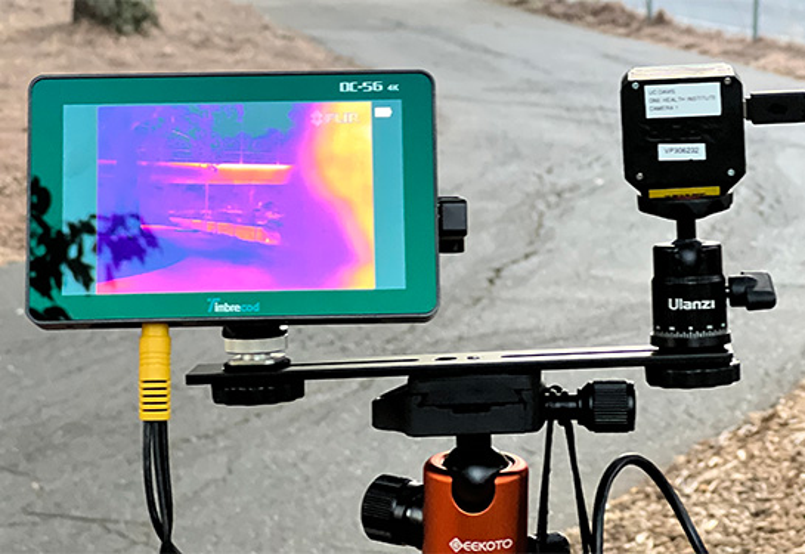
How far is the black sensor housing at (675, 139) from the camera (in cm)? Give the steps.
Edge pixels: (683, 65), (683, 198)
Physical size: about 4.7 cm
Size in pixels = 198 - 65 = 133 px
Focal length: about 1880 px
Depth = focal length * physical size / size in pixels = 1880 * 4.7 / 133 = 66.4 cm
